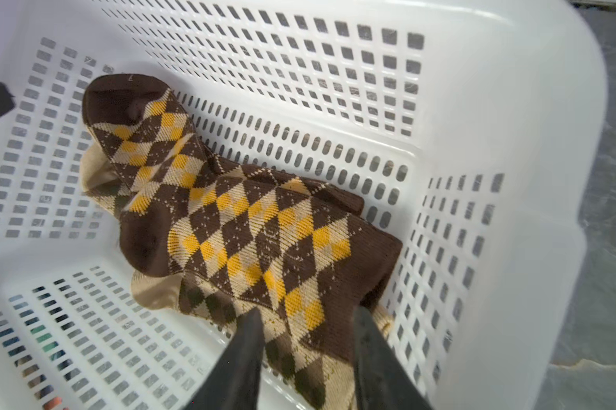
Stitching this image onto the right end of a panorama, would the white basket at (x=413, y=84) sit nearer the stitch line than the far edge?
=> no
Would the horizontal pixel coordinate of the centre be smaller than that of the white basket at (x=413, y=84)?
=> yes
